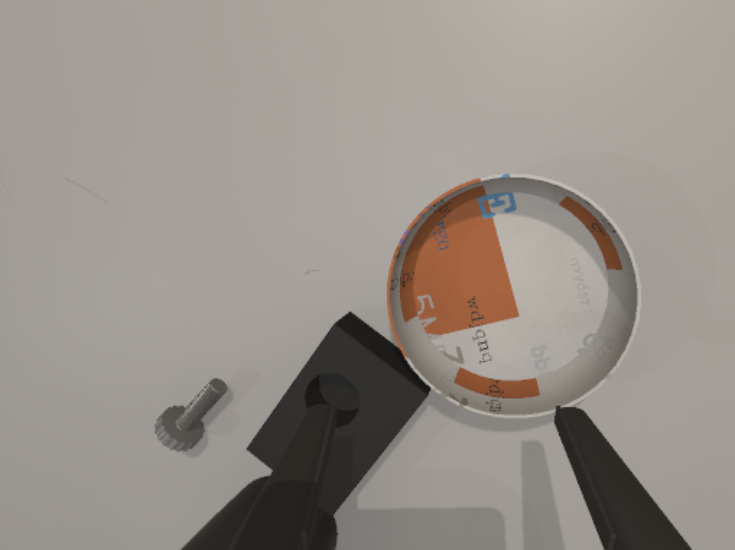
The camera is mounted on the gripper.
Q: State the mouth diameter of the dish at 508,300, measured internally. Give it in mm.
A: 79
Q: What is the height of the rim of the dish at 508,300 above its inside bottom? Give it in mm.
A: 20
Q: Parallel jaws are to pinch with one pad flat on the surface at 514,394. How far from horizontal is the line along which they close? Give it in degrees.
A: 18
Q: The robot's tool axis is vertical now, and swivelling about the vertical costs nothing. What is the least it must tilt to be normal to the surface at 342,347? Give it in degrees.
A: 0
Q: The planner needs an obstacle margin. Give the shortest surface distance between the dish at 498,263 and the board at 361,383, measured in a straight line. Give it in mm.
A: 4
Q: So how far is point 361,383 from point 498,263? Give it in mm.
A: 66
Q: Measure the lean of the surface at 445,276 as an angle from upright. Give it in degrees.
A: 90
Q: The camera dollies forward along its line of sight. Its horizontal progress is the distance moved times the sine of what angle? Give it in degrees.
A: 18
